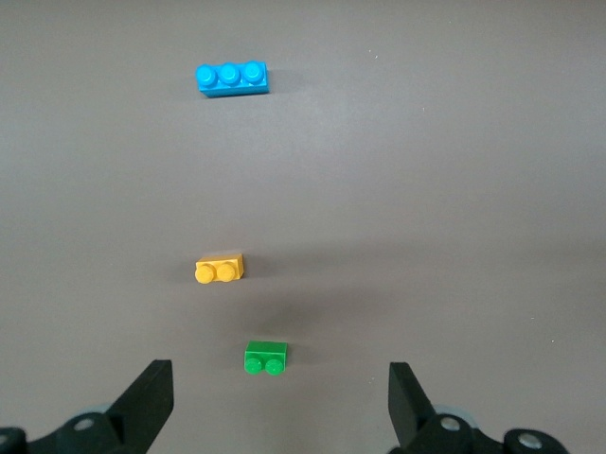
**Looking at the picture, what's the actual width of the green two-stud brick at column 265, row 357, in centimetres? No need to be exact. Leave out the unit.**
7

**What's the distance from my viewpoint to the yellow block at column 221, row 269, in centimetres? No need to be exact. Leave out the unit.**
53

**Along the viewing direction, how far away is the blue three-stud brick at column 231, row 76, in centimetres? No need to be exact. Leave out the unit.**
50

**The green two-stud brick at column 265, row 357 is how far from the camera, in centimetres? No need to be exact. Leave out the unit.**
56

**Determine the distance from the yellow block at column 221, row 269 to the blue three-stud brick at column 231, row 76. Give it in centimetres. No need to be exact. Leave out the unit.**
27

